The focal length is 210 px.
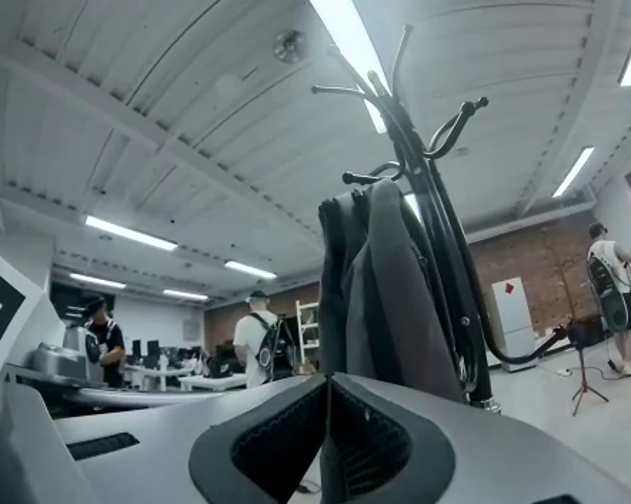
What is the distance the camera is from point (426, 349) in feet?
0.375

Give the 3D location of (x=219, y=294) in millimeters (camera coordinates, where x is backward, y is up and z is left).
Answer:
(-4504, -919, 2138)

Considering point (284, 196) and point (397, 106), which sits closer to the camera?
point (397, 106)

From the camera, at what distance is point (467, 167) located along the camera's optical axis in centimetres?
228.6

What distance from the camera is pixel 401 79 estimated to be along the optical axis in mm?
1227

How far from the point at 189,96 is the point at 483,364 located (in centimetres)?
216.1

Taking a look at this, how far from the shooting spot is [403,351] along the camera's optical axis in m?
0.116

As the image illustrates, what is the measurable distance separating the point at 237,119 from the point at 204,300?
4.067 meters

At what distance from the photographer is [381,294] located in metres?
0.136

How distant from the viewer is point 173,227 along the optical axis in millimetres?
2875

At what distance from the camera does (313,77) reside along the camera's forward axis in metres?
1.407

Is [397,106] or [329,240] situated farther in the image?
[397,106]

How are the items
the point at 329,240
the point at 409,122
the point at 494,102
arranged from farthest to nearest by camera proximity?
the point at 494,102 > the point at 409,122 > the point at 329,240

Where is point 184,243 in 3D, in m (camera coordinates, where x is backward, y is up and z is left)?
(-3.314, 0.172, 2.167)

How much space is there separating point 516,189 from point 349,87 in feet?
10.331

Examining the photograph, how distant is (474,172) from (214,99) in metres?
2.979

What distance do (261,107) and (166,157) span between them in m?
0.940

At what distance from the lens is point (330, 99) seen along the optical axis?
1.581 metres

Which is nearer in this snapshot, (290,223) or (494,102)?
(494,102)

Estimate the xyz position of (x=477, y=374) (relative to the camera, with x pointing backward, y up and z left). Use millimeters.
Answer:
(-189, -140, -188)

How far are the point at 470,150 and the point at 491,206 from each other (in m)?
1.693

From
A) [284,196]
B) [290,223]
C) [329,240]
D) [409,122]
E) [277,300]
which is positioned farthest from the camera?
[277,300]

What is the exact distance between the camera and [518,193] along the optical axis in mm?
2717
